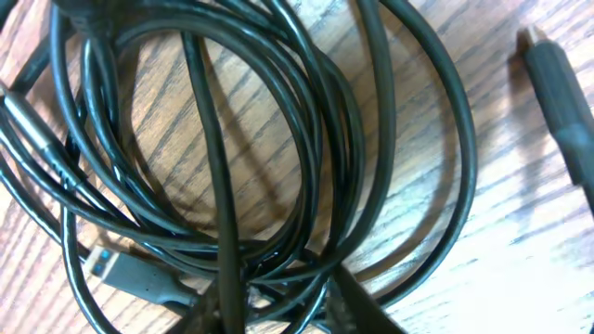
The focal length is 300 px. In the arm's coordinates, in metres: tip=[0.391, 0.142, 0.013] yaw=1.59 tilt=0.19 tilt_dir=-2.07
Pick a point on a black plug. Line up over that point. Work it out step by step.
Black plug: pixel (557, 84)
Where the gripper would land: (297, 261)
Error right in the picture ~ 0.065 m
Error up in the picture ~ 0.059 m
Picture right, in the arm's axes = (cos(yaw), sin(yaw)) = (cos(1.59), sin(1.59)) = (-0.019, 1.000)
Picture up, in the arm's axes = (-sin(yaw), cos(yaw)) = (-1.000, -0.019)
Move = error right * picture right + error up * picture up = 0.065 * (-0.019, 1.000) + 0.059 * (-1.000, -0.019) = (-0.060, 0.064) m
New position = tip + move = (0.391, 0.142) + (-0.060, 0.064) = (0.331, 0.206) m
Length of the move = sqrt((-0.060)**2 + 0.064**2) = 0.088 m
Lined up before the move (within 0.02 m)? 0.088 >= 0.02, so no
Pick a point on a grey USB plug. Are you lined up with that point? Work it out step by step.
Grey USB plug: pixel (125, 273)
Where the gripper would land: (297, 261)
Error right in the picture ~ -0.075 m
Error up in the picture ~ -0.021 m
Picture right, in the arm's axes = (cos(yaw), sin(yaw)) = (cos(1.59), sin(1.59)) = (-0.019, 1.000)
Picture up, in the arm's axes = (-sin(yaw), cos(yaw)) = (-1.000, -0.019)
Move = error right * picture right + error up * picture up = -0.075 * (-0.019, 1.000) + (-0.021) * (-1.000, -0.019) = (0.022, -0.075) m
New position = tip + move = (0.391, 0.142) + (0.022, -0.075) = (0.413, 0.067) m
Length of the move = sqrt(0.022**2 + (-0.075)**2) = 0.078 m
Lined up (within 0.02 m)? 0.078 >= 0.02, so no
